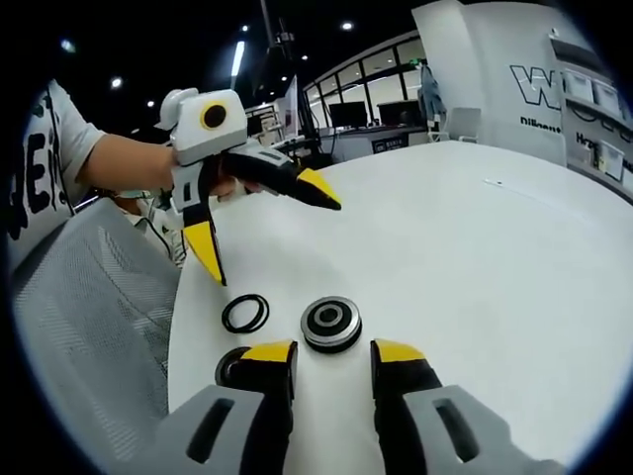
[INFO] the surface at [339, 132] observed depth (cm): 242.5
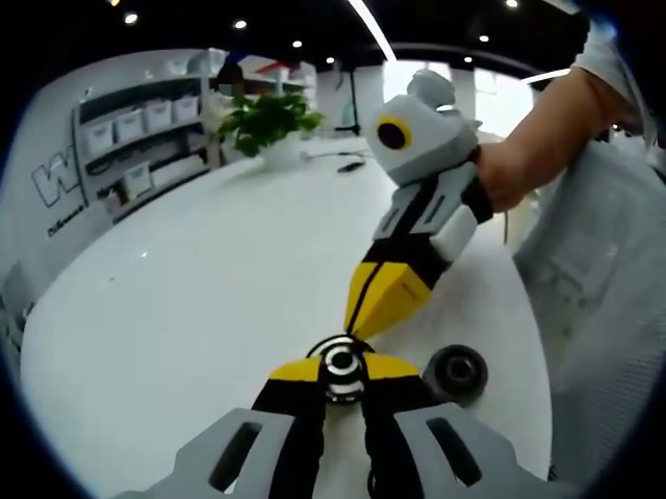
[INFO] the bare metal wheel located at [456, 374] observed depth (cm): 10.2
